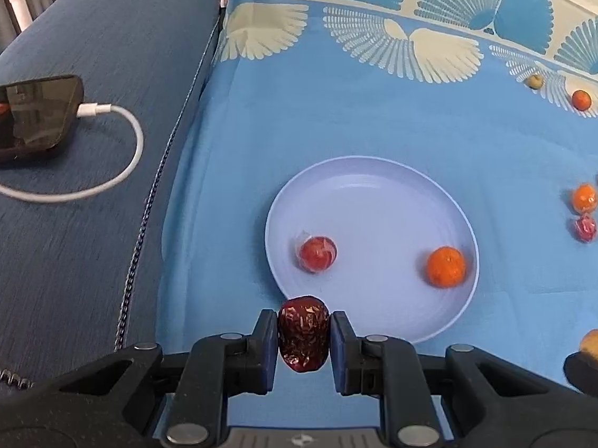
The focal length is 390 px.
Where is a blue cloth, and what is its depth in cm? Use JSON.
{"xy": [263, 110], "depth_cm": 46.7}
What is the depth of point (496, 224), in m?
0.40
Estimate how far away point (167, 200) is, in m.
0.36
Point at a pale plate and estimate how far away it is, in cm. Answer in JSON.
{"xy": [369, 188], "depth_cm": 39.9}
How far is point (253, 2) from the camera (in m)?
0.55
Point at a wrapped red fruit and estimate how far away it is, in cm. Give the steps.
Pixel: (317, 253)
Opposite edges: (295, 254), (337, 254)
Size in the image = 337 - 295 = 42 px
Physical size: about 3.6 cm
Distance from the camera = focal length * physical size / size in the image = 390 * 3.6 / 42 = 33.4 cm
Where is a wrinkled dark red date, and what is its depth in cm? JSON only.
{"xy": [303, 337], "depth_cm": 13.6}
